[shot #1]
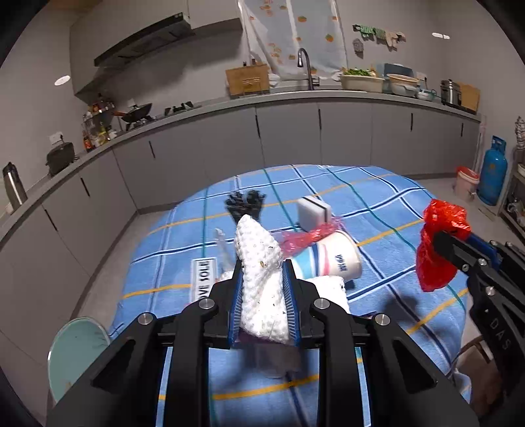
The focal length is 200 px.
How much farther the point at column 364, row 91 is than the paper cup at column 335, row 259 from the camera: 91 cm.
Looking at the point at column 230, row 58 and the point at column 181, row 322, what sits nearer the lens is the point at column 181, row 322.
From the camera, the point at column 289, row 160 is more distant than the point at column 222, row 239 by 120 cm.
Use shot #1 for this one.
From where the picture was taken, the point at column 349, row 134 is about 132 cm away.
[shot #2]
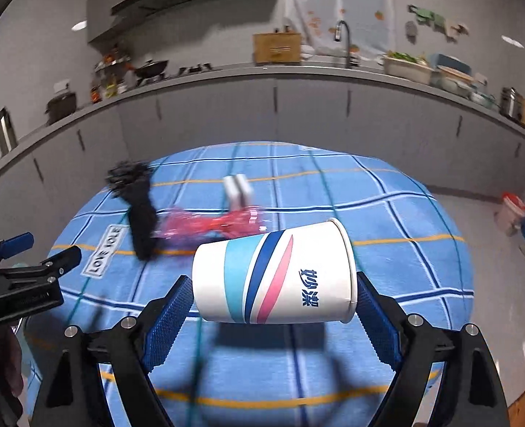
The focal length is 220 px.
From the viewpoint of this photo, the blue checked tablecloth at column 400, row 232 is 24 cm away.
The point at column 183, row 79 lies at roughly 120 cm from the camera.
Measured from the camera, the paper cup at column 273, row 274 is 11 cm away.
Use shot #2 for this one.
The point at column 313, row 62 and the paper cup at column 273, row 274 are 187 cm apart.
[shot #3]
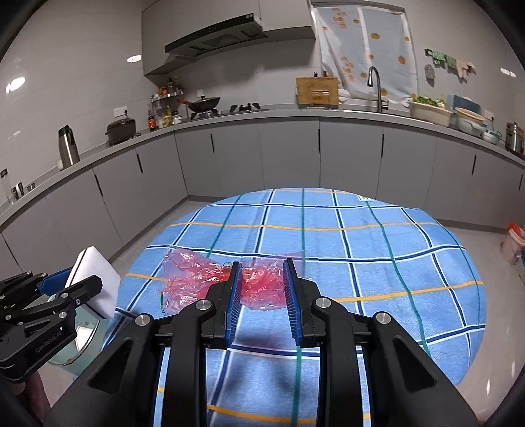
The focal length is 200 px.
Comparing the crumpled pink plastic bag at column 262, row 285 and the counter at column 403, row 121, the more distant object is the counter.
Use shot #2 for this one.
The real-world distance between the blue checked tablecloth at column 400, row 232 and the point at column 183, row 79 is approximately 148 cm.
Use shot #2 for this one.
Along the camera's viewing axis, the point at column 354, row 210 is 28 cm out.
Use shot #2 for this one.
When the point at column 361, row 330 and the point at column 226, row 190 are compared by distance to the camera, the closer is the point at column 361, row 330.
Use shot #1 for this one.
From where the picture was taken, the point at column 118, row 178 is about 140 cm away.
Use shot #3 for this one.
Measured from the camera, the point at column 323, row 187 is 141 cm away.
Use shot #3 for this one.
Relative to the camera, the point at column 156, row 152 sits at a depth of 147 cm.
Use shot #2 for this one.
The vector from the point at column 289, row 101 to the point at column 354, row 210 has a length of 114 cm.
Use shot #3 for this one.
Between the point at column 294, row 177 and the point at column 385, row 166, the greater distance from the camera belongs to the point at column 294, row 177.
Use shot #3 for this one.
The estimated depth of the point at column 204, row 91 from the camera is 187 cm.
